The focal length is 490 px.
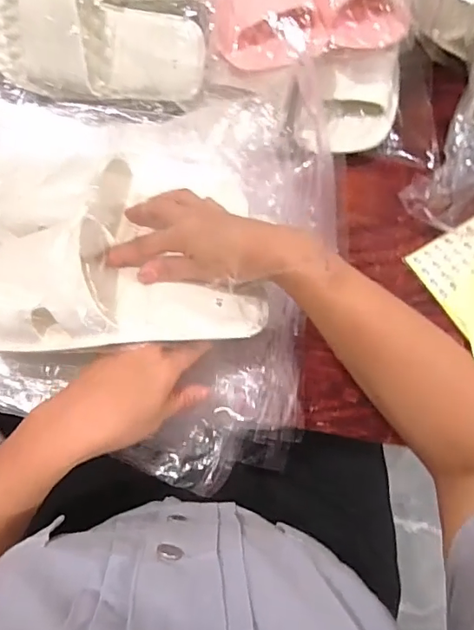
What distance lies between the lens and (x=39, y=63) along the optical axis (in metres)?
0.516

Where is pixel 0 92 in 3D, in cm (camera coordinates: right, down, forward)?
(-25.5, -24.0, 50.7)

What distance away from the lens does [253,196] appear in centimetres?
51.2

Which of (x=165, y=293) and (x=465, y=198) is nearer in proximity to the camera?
(x=165, y=293)

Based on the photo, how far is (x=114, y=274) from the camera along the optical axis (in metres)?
0.438

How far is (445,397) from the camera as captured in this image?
36.2 centimetres

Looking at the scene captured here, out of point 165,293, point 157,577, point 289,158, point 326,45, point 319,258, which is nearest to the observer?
point 157,577

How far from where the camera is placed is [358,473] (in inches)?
23.28

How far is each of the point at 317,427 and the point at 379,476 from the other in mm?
187

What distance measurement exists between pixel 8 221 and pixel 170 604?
36.5 cm

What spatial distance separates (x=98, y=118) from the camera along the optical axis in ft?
1.696

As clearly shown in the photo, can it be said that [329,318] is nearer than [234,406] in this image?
Yes

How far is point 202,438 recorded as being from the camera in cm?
43.3

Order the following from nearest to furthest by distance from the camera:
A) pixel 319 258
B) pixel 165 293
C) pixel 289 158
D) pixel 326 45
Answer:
pixel 319 258 → pixel 165 293 → pixel 326 45 → pixel 289 158

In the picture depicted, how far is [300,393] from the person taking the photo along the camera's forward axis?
473 mm

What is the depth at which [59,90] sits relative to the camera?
0.517 meters

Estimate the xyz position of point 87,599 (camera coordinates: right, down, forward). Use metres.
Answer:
(-0.079, 0.149, 0.247)

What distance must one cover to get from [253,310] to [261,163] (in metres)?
0.193

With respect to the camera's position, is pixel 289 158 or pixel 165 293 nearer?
pixel 165 293

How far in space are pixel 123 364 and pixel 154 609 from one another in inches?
6.92

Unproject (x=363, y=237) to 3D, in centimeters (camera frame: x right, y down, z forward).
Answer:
(13.2, -8.2, 53.3)

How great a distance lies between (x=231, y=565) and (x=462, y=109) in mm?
451

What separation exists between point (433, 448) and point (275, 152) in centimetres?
33.4
